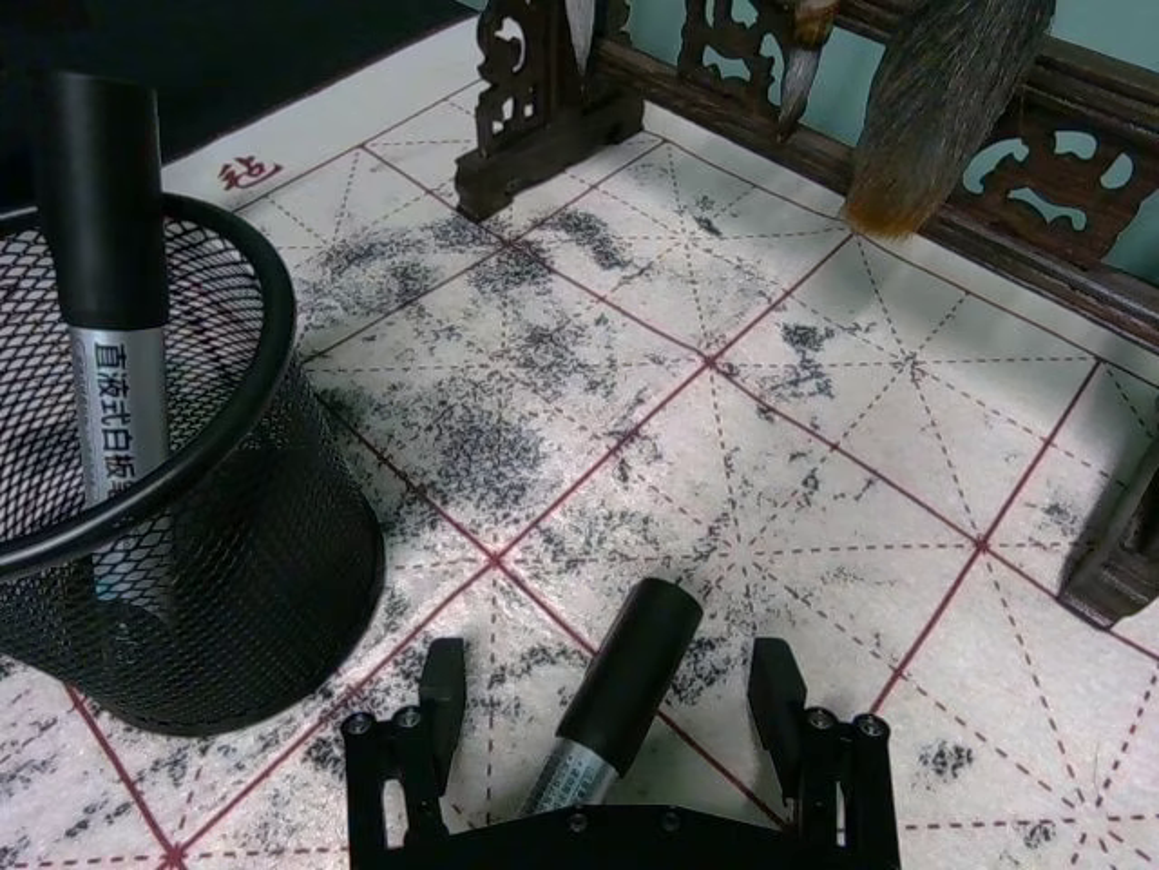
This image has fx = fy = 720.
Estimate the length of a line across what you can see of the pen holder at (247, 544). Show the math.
Actual size: about 12.3 cm
Edges: (191, 200), (191, 734)
Size in the image = 734 - 200 = 534 px
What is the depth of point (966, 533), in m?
0.207
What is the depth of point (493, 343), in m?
0.250
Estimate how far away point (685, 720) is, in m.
0.177
